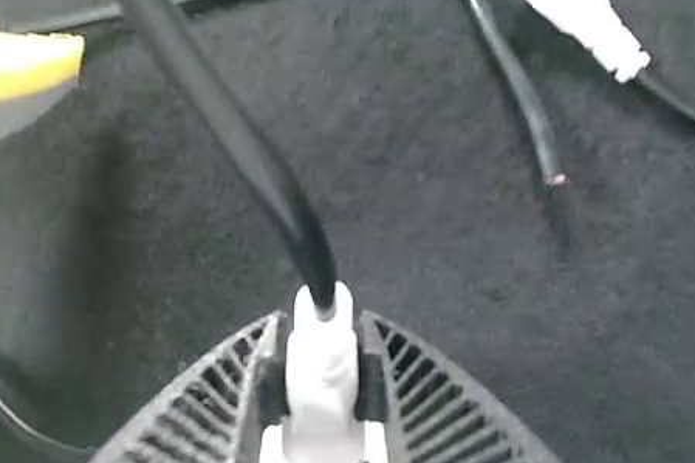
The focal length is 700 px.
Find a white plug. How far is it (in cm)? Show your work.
Pixel: (324, 432)
Endpoints: (285, 375), (358, 375)
Size in the image = 358 − 285 = 73 px
Physical size ≈ 1.2 cm
Distance from the camera = focal length × physical size / size in the image = 700 × 1.2 / 73 = 11.5 cm
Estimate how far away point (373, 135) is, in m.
0.177
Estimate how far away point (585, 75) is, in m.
0.168
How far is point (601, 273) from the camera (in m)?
0.155
